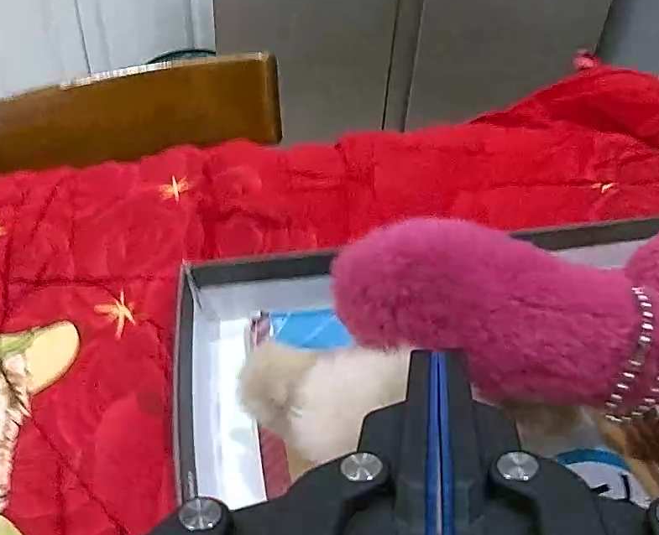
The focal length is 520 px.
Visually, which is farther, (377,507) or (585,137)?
(585,137)

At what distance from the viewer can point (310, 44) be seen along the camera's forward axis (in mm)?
1046

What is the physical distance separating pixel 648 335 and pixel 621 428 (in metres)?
0.11

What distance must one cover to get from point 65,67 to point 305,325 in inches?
62.87

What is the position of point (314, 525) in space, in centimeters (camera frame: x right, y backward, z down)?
(-0.4, -6.9, 3.8)

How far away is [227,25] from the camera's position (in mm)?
997

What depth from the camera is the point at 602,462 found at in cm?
18.2

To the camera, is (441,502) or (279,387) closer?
(441,502)

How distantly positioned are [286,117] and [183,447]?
110.9 cm

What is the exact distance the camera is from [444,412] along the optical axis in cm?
9.7

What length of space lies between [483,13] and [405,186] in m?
0.90

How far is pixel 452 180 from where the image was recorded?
0.30 meters

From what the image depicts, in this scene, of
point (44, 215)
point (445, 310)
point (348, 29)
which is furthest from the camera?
point (348, 29)

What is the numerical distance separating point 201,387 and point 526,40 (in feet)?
3.72

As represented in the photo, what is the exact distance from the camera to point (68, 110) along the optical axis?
37.8 cm

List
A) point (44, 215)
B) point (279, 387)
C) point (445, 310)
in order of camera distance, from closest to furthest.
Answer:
point (445, 310)
point (279, 387)
point (44, 215)

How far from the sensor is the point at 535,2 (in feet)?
3.17

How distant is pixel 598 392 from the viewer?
0.12 m

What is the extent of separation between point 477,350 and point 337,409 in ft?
0.13

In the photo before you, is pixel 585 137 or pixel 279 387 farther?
pixel 585 137

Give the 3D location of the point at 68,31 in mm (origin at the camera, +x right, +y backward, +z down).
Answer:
(-836, -1316, -680)

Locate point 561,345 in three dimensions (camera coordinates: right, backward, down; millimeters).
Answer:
(56, -116, 20)

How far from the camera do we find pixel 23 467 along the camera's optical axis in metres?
0.19
